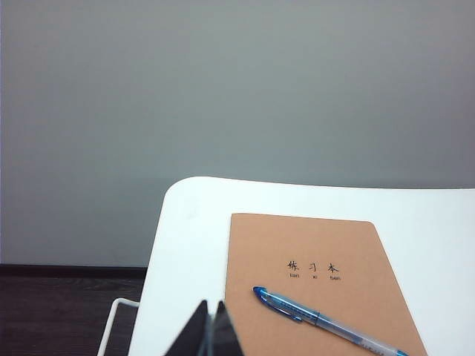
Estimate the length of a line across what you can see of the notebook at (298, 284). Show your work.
Real size ≈ 17.8 cm
Opposite edges: (226, 284), (398, 284)
Size in pixels = 398 - 226 = 172 px
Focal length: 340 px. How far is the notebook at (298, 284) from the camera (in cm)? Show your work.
Distance = focal length * real size / size in pixels = 340 * 17.8 / 172 = 35.2 cm
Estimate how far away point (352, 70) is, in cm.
72.9
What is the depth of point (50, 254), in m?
1.05
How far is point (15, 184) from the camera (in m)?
0.88
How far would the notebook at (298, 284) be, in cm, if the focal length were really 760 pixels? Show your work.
Distance = focal length * real size / size in pixels = 760 * 17.8 / 172 = 78.7 cm
